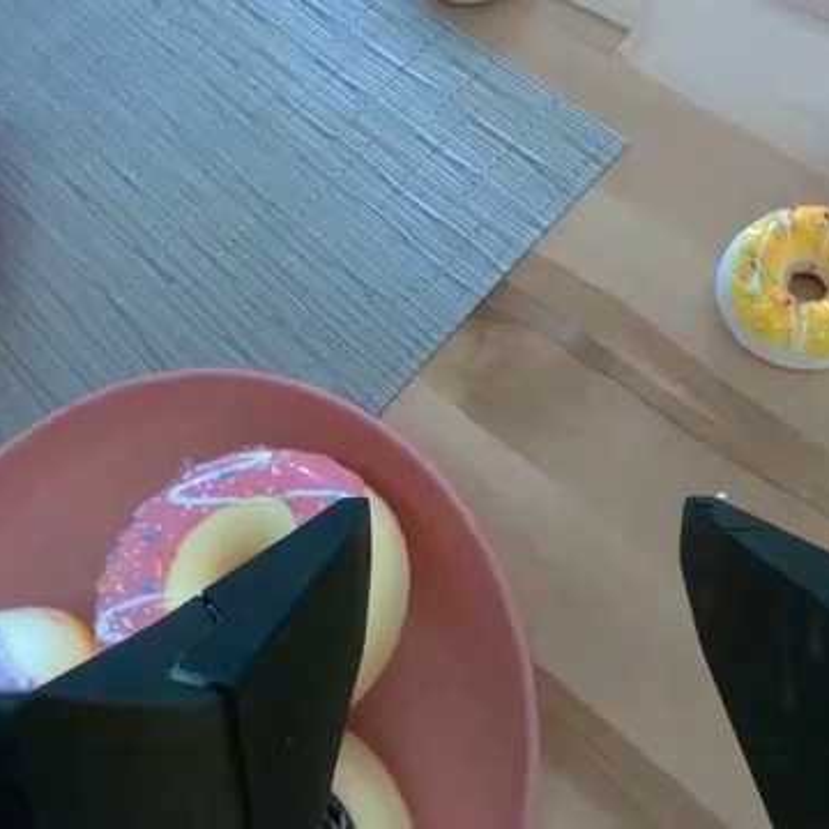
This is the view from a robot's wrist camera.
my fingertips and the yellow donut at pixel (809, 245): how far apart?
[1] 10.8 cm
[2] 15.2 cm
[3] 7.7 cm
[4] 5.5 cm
[2]

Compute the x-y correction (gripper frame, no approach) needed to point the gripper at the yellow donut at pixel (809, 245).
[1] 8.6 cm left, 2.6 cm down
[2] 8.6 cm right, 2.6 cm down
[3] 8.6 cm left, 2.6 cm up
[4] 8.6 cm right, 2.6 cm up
[4]

